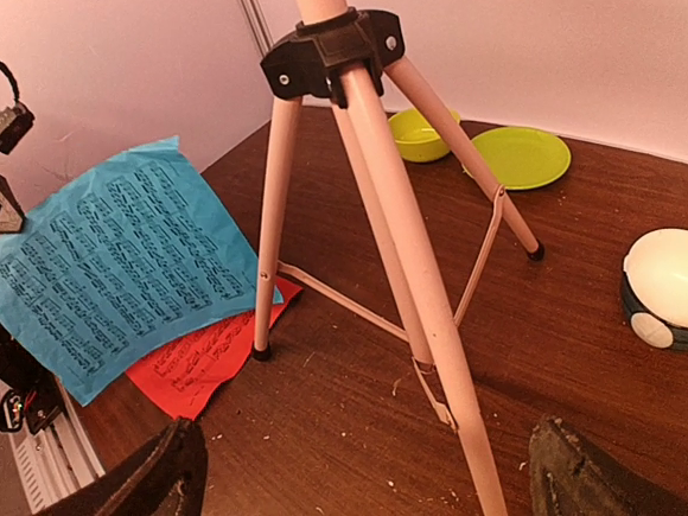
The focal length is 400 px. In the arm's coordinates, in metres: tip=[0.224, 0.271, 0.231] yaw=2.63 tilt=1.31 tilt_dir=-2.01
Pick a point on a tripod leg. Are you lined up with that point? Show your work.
Tripod leg: at (286, 112)
Spot straight below the gripper: below the picture
Error right in the picture ≈ -0.026 m
Error up in the picture ≈ 0.134 m
Picture right, in the arm's axes = (cos(yaw), sin(yaw)) = (cos(2.63), sin(2.63)) = (-0.872, 0.490)
Picture up, in the arm's axes = (-sin(yaw), cos(yaw)) = (-0.490, -0.872)
Move = error right × picture right + error up × picture up = -0.026 × (-0.872, 0.490) + 0.134 × (-0.490, -0.872) = (-0.043, -0.130) m
Goal = tip + move = (0.224, 0.271) + (-0.043, -0.130) = (0.181, 0.141) m
Length of the move = √((-0.043)² + (-0.130)²) = 0.137 m
Lined up (within 0.02 m)? 0.137 ≥ 0.02, so no
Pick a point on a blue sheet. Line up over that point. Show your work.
Blue sheet: at (133, 258)
Spot straight below the gripper: below the picture
Error right in the picture ≈ -0.265 m
Error up in the picture ≈ 0.227 m
Picture right, in the arm's axes = (cos(yaw), sin(yaw)) = (cos(2.63), sin(2.63)) = (-0.872, 0.490)
Picture up, in the arm's axes = (-sin(yaw), cos(yaw)) = (-0.490, -0.872)
Move = error right × picture right + error up × picture up = -0.265 × (-0.872, 0.490) + 0.227 × (-0.490, -0.872) = (0.120, -0.328) m
Goal = tip + move = (0.224, 0.271) + (0.120, -0.328) = (0.344, -0.057) m
Length of the move = √(0.120² + (-0.328)²) = 0.349 m
Lined up to begin with (within 0.02 m)? 0.349 ≥ 0.02, so no
